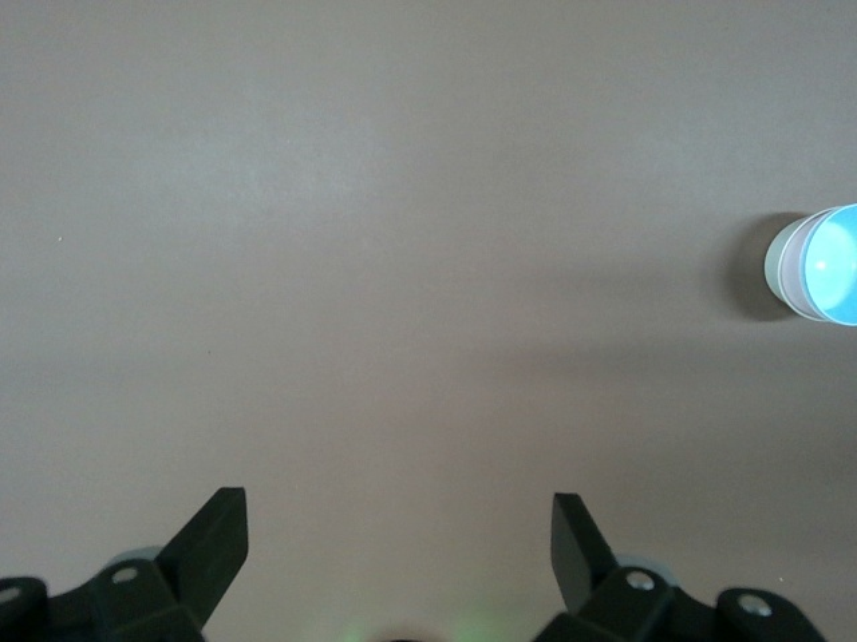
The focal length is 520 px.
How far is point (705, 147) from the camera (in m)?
0.55
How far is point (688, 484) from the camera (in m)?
0.62
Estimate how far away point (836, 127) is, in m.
0.54
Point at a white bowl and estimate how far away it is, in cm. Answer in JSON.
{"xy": [781, 268], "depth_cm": 52.6}
